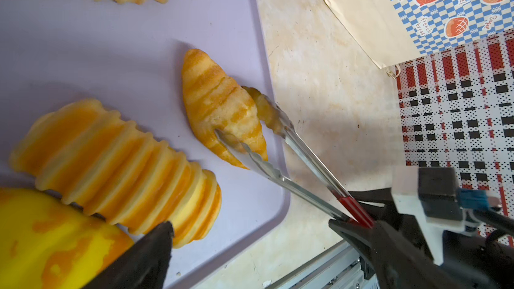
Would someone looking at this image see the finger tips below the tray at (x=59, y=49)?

Yes.

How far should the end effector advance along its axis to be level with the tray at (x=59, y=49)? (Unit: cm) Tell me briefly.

10.5 centimetres.

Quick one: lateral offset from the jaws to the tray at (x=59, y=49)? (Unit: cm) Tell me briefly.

Roughly 16.1 centimetres to the left for the tray at (x=59, y=49).

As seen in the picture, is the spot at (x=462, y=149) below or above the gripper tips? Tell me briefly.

In the picture, the spot at (x=462, y=149) is above the gripper tips.

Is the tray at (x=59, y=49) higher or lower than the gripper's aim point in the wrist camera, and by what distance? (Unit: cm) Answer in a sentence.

Jog 5.7 centimetres up.

